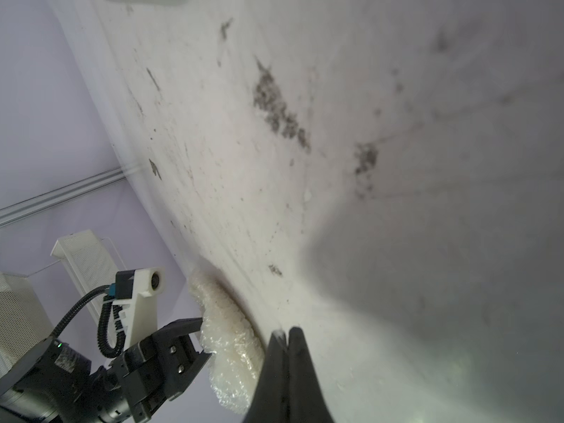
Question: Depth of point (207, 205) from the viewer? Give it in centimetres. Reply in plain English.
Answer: The camera sees point (207, 205) at a depth of 18.2 centimetres.

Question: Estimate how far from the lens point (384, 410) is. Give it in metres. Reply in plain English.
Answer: Measured from the camera, point (384, 410) is 0.108 metres away.

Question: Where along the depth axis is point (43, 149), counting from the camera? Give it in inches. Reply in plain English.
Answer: Point (43, 149) lies at roughly 21.8 inches from the camera.

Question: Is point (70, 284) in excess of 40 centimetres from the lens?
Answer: Yes.

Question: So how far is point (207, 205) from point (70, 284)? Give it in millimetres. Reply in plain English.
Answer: Point (207, 205) and point (70, 284) are 733 millimetres apart.

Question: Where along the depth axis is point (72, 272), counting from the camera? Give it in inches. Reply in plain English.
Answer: Point (72, 272) has a depth from the camera of 22.9 inches.

